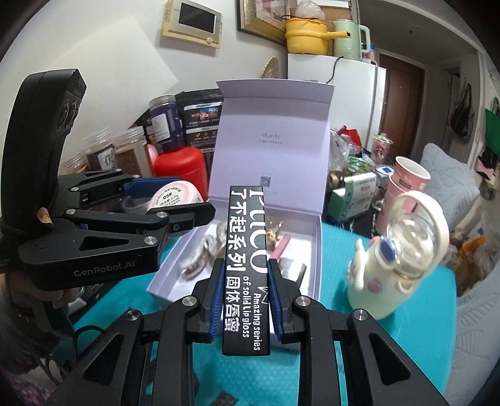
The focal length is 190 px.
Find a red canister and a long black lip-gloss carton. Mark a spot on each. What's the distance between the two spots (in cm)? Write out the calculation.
Red canister: at (186, 164), depth ≈ 31.6 cm
Long black lip-gloss carton: at (245, 329), depth ≈ 8.8 cm
Gap in the image plane ≈ 17.9 cm
Depth gap = 31.6 - 8.8 = 22.8 cm
Total distance = √(gap in the image plane² + depth gap²) = √(17.9² + 22.8²) = 29.0 cm
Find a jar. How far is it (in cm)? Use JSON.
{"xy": [167, 126], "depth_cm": 32.2}
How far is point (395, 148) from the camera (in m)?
2.721
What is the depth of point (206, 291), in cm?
8.4
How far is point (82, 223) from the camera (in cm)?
8.3
